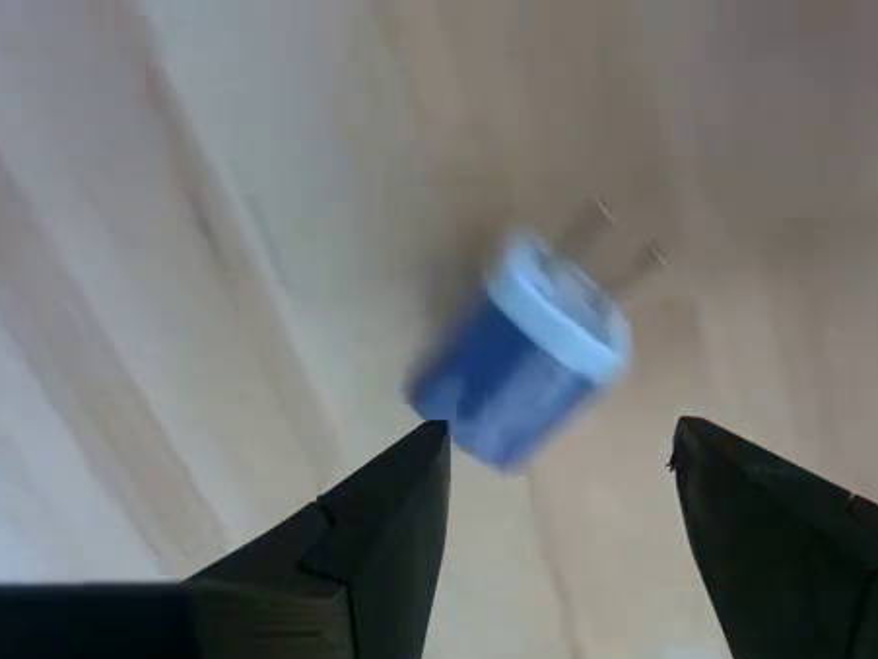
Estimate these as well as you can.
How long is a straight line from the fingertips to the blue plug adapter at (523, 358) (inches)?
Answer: Roughly 0.8 in.
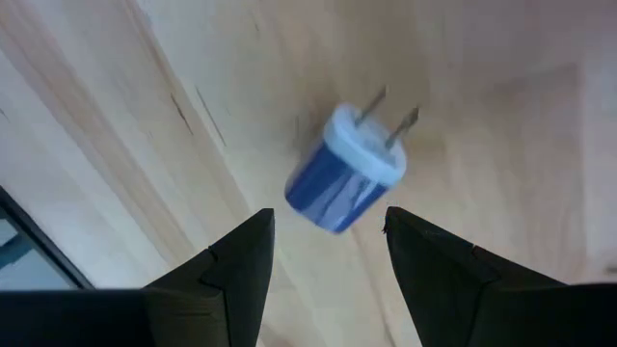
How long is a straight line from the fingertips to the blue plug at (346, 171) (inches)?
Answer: Roughly 0.9 in.
